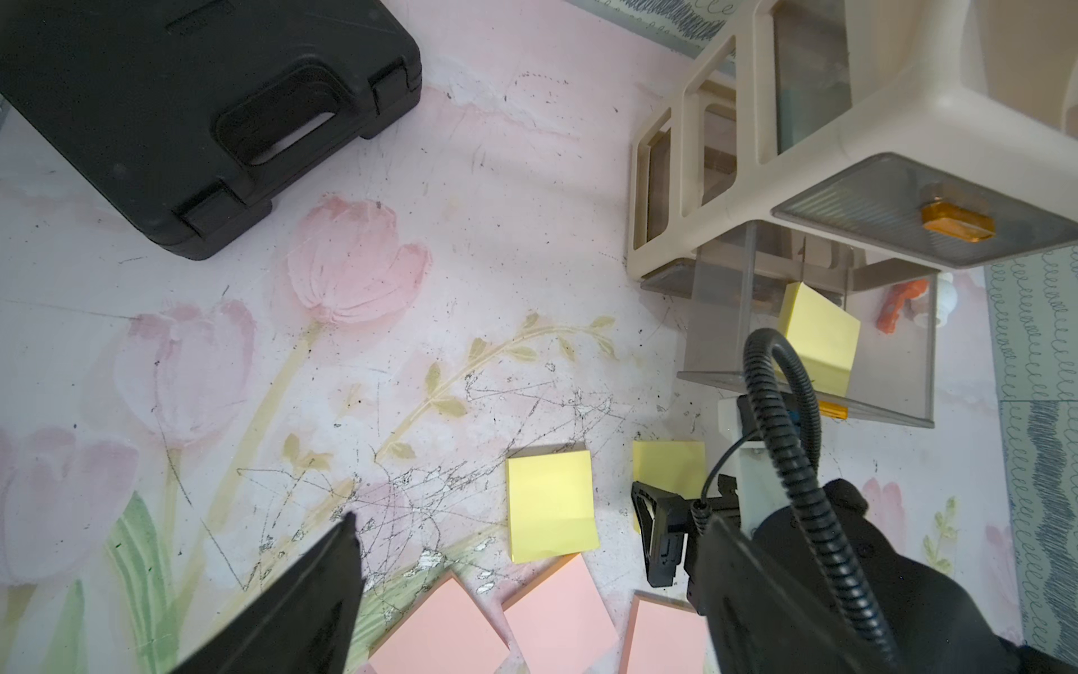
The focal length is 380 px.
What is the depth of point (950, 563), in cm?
46.1
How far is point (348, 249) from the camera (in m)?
0.321
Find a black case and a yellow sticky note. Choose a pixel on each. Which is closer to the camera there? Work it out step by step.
Black case: pixel (163, 90), depth: about 24.2 cm
Yellow sticky note: pixel (552, 501), depth: about 32.6 cm
Depths: 24.2 < 32.6
Closer: black case
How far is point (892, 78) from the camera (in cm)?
16.8
